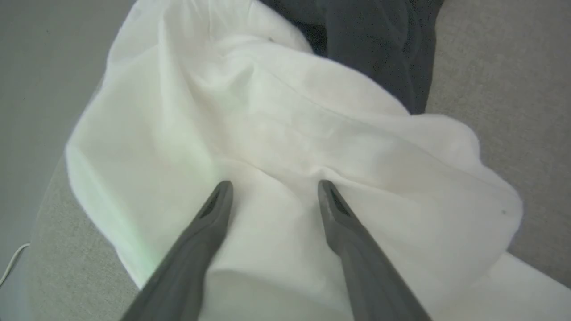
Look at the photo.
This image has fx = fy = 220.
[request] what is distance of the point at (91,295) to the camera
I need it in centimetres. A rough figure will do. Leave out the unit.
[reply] 18
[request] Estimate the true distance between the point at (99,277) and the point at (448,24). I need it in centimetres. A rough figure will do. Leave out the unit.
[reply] 37
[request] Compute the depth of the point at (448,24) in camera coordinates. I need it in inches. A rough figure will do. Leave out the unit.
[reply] 7
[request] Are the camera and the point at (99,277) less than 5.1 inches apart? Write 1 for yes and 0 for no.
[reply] 0
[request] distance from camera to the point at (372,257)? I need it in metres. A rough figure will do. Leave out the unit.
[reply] 0.06
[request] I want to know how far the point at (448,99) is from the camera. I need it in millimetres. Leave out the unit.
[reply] 159
